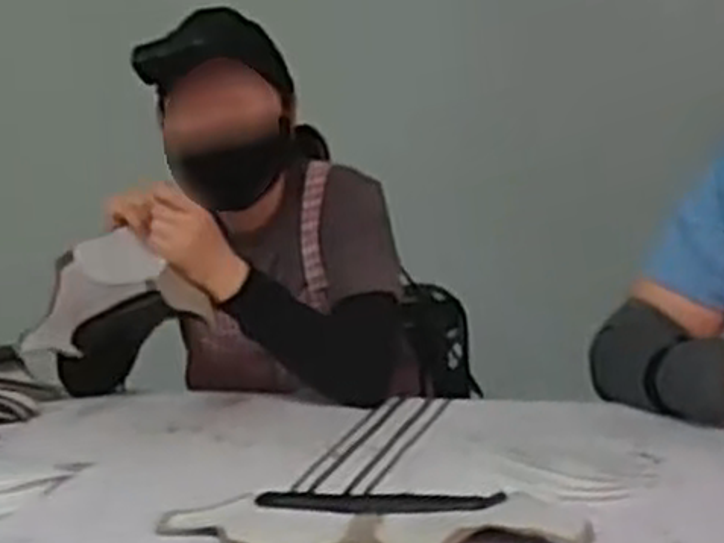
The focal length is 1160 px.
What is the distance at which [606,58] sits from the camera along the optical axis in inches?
87.23

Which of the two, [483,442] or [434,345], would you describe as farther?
[434,345]

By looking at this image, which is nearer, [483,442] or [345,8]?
[483,442]

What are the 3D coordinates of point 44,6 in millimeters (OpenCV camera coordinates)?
(-734, -614, 2659)

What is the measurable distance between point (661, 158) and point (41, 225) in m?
1.474

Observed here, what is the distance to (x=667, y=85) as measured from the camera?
2147 millimetres

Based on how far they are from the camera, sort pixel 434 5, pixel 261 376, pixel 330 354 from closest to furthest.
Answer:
pixel 330 354 → pixel 261 376 → pixel 434 5

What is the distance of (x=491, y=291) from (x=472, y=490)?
1.515 meters

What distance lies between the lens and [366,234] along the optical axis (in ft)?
4.763

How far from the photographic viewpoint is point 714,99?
2.084 metres

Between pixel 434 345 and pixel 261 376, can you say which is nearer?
pixel 261 376

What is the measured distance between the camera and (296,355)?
51.85 inches

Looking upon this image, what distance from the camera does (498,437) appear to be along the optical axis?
1.169 meters

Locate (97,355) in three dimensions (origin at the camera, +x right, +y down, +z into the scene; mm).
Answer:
(-342, 109, 1486)

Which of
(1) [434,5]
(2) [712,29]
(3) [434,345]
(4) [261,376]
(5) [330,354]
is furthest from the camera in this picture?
(1) [434,5]

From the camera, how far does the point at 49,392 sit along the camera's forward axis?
1.461m

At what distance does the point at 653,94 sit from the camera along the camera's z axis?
2179 millimetres

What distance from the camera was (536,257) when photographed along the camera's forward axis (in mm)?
2463

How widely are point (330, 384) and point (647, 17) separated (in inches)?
44.40

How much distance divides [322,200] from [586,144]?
101.9cm

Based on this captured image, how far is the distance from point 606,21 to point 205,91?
1.085 m

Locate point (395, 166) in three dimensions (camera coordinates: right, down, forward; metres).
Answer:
(0.073, -0.232, 2.581)

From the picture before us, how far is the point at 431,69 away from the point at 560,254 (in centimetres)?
46.9
